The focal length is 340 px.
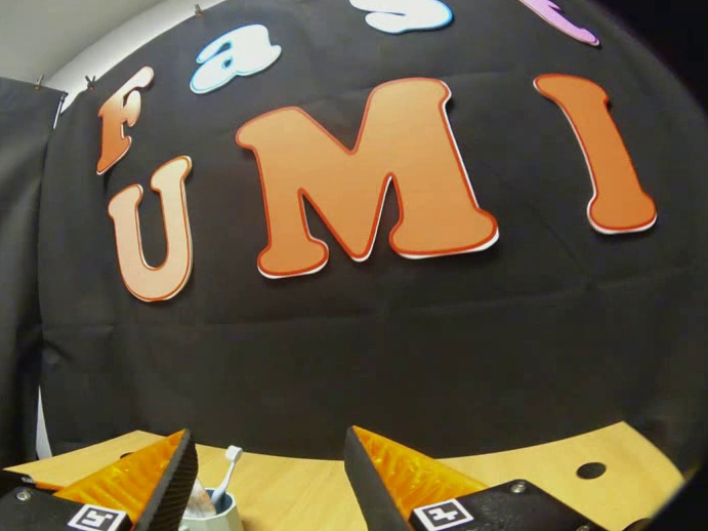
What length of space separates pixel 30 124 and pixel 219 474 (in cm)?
130.3

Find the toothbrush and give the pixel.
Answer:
(235, 454)

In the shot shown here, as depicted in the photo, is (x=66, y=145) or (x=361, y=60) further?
(x=66, y=145)

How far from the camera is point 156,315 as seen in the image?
1.829 ft

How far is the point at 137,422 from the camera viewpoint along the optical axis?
21.93 inches

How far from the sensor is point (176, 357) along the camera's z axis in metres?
0.54

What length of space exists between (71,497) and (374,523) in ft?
0.33

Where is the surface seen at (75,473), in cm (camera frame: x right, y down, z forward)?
(-45.6, 41.7, 30.1)

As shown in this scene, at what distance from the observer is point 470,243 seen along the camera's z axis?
408mm

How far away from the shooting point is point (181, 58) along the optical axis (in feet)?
1.96

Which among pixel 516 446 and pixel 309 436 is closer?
pixel 516 446

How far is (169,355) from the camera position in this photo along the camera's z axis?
543mm

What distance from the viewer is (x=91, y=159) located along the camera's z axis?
0.66m

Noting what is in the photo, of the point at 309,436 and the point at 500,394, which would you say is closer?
the point at 500,394

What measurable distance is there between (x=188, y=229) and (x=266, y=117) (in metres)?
0.27

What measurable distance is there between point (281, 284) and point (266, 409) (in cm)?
24.2

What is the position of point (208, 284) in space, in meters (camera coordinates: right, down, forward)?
(-0.247, 0.035, 0.521)

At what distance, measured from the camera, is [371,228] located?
17.52 inches
